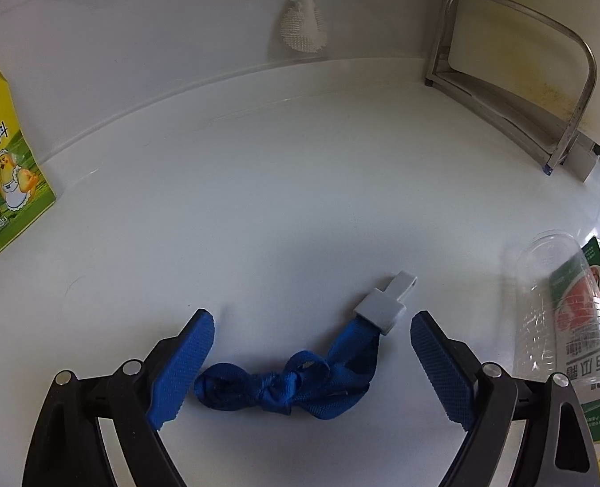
**Can you estimate how far the blue strap @ 286,382 is from the spot at pixel 436,101?**
Close to 13.7 in.

**Out of the blue strap @ 286,382 and the spot at pixel 128,287, which one is the farther away?**
Farther: the spot at pixel 128,287

**depth from camera for the spot at pixel 398,446**
Roughly 3.5 in.

**dist the spot at pixel 231,153 to the spot at pixel 125,76?**
About 5.2 in.

**Which is farther from the spot the photo was taken from, the spot at pixel 231,153 or the spot at pixel 436,101?**
The spot at pixel 436,101, it's more distant.

